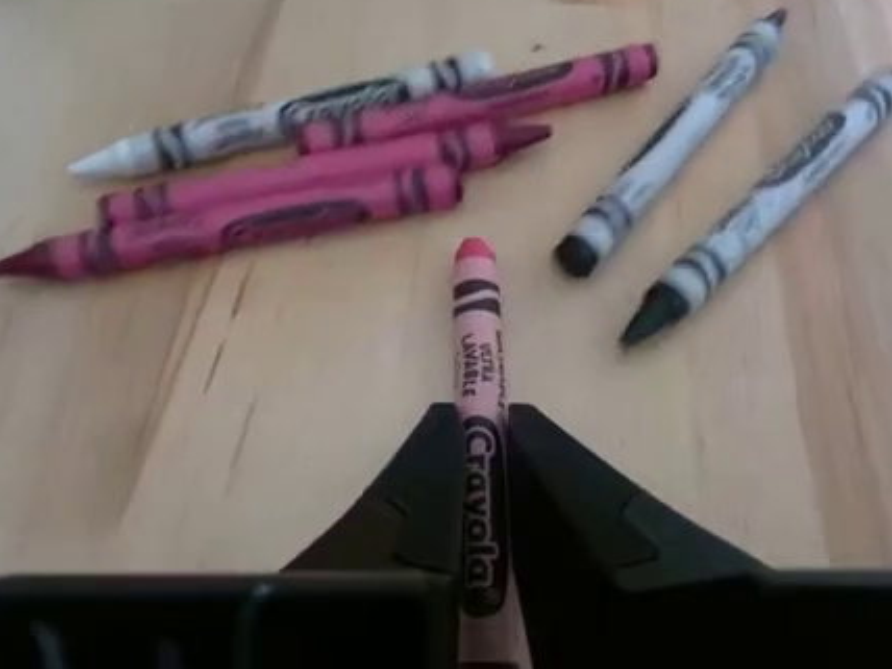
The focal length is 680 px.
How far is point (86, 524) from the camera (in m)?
0.108
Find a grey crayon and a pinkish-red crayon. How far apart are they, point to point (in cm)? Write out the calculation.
Grey crayon: at (213, 136), depth ≈ 14.0 cm
Pinkish-red crayon: at (580, 80), depth ≈ 14.6 cm
Difference in the image plane ≈ 7.9 cm
Depth difference = 14.6 - 14.0 = 0.6 cm
Straight-line distance = √(difference in the image plane² + depth difference²) = √(7.9² + 0.6²) = 7.9 cm
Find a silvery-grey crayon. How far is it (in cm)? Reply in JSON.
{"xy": [682, 290], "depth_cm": 12.0}
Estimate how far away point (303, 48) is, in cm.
16.2
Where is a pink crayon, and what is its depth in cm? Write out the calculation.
Position in the image: (474, 146)
Edges: (101, 215), (548, 133)
Span in pixels = √((548 - 101)² + (215 - 133)²) = 454 px
True span ≈ 9.0 cm
Distance = focal length · true span / span in pixels = 680 · 9.0 / 454 = 13.5 cm
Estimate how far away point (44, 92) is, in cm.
15.7
